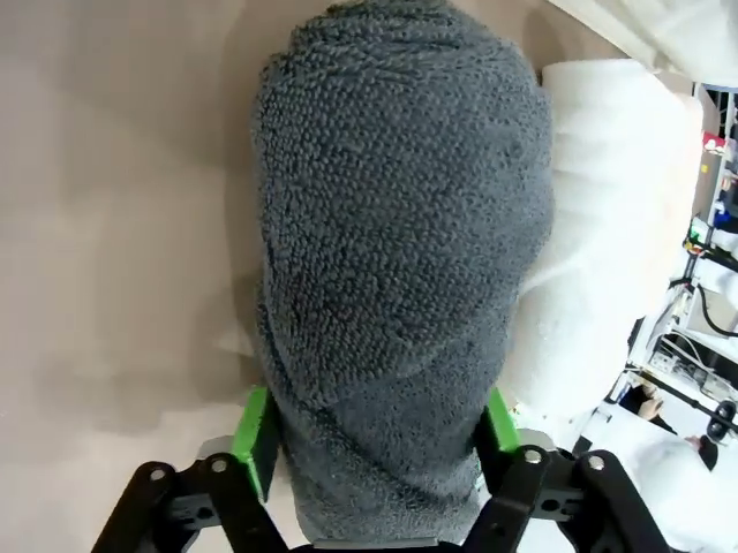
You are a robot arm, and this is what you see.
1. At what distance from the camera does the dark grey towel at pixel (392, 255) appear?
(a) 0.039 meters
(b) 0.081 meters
(b) 0.081 meters
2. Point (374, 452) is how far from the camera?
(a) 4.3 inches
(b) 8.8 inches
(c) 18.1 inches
(a) 4.3 inches
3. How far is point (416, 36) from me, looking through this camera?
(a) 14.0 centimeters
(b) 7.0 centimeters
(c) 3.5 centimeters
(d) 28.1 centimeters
(b) 7.0 centimeters
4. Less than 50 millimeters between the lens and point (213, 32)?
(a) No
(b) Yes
(a) No
